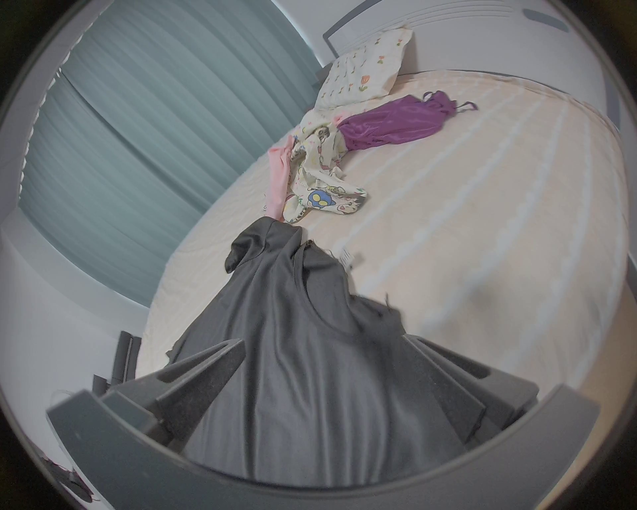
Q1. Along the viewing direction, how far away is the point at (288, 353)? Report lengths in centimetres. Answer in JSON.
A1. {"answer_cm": 19.1}

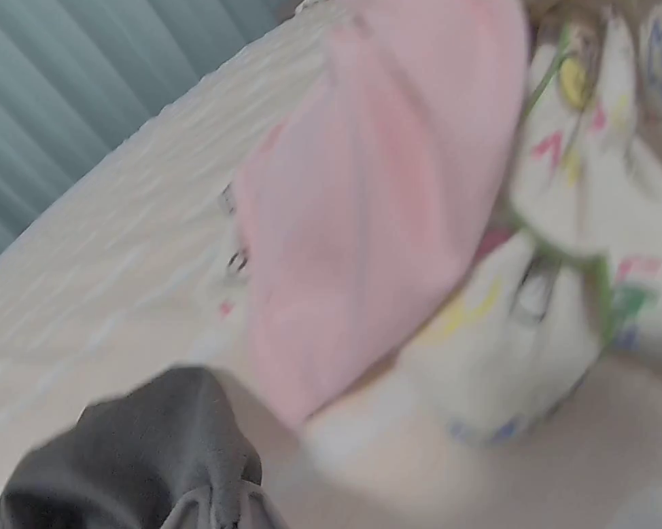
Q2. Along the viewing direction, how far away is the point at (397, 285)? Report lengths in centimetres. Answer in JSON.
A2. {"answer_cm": 9.8}

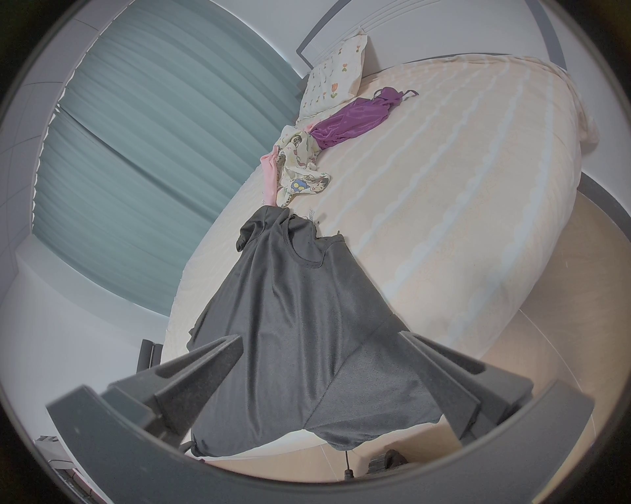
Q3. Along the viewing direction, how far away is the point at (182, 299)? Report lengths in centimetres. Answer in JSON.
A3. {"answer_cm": 85.8}

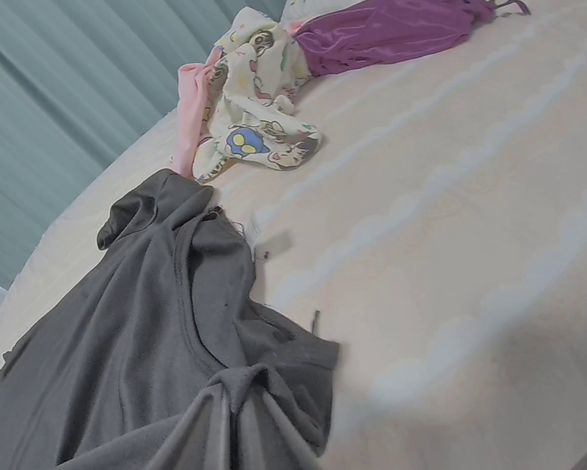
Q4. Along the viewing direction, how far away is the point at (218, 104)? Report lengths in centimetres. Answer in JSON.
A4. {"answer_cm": 28.5}

